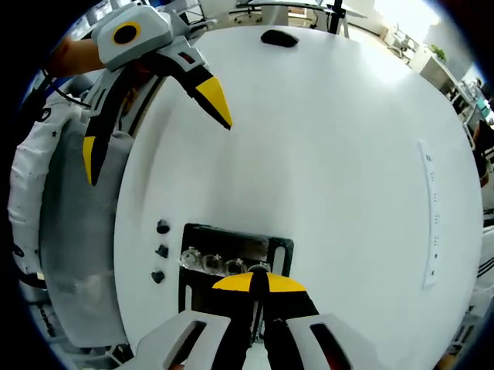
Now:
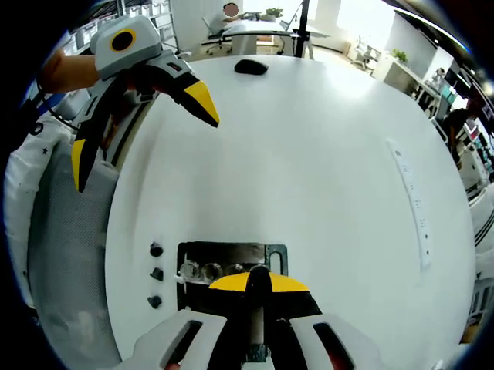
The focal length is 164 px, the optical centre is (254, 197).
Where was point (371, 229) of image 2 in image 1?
[383, 237]
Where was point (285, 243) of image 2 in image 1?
[293, 238]
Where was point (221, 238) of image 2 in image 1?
[228, 223]
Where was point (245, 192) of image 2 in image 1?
[259, 177]
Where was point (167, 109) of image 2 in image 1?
hidden
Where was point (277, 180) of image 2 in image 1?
[295, 168]
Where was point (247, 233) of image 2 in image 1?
[255, 221]
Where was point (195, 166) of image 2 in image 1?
[209, 143]
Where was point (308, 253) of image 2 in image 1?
[314, 252]
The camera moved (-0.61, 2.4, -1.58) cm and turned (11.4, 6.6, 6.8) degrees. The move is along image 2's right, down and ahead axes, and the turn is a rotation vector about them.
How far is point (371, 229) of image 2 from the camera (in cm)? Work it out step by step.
In image 1: (383, 237)
Lens distortion: too large to triangulate
Estimated depth ≈ 20.4 cm
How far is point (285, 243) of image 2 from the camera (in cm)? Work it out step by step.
In image 1: (293, 238)
Lens distortion: small
With the camera's turn undone = (293, 238) rotated by (-11.4, -6.6, -6.8) degrees = (282, 269)
Disparity in y = 269 − 243 = 26 px
Pixels from centre = 269 − 197 = 72 px
Depth = (focal length × move down − pixels from centre × move ahead) / disparity = (164 × 2.4 − 72 × (-1.58)) / 26 = (393.6 − (-113.76)) / 26 = 507.36 / 26 = 19.5 cm
